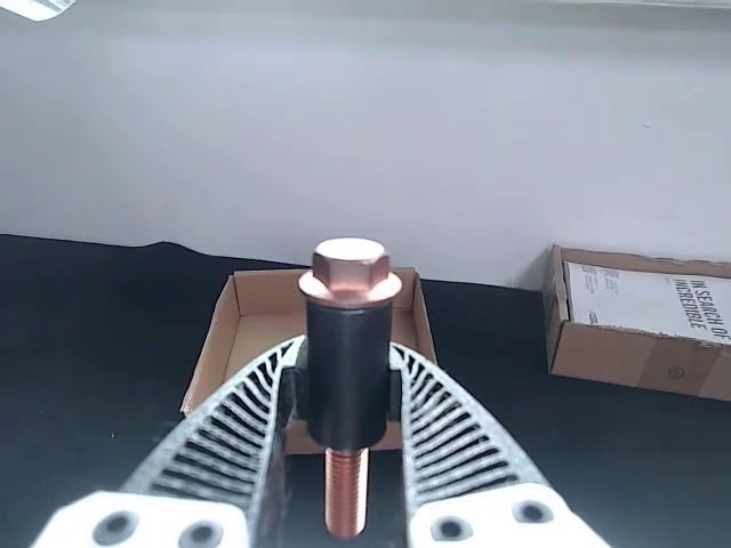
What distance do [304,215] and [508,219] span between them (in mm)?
193

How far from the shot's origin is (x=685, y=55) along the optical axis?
38.0 centimetres

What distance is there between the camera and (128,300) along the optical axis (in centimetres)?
50.6

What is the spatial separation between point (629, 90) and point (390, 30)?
7.43 inches

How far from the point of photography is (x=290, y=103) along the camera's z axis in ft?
1.482

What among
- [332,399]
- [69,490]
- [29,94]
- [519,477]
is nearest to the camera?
[519,477]

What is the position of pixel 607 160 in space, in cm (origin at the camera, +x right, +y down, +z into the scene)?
(19.8, -8.6, 42.2)

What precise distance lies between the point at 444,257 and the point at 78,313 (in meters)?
0.352

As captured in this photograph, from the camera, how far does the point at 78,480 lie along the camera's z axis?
1.097ft

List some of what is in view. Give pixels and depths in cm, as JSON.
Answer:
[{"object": "open cardboard box", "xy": [264, 331], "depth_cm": 44.8}, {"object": "black sleeve", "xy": [344, 378], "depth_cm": 11.9}, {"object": "white wall", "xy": [366, 114], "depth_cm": 44.2}, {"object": "copper bolt", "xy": [348, 268], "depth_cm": 11.2}]

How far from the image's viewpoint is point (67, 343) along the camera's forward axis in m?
0.455

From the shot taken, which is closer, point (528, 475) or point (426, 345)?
point (528, 475)

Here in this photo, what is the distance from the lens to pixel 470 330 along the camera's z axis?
0.453m

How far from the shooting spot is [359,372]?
11.8 cm

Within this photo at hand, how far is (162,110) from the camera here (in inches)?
18.94

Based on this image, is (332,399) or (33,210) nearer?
(332,399)

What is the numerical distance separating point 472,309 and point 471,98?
18.5cm

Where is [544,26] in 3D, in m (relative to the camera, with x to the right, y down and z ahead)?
(0.134, -0.176, 0.382)
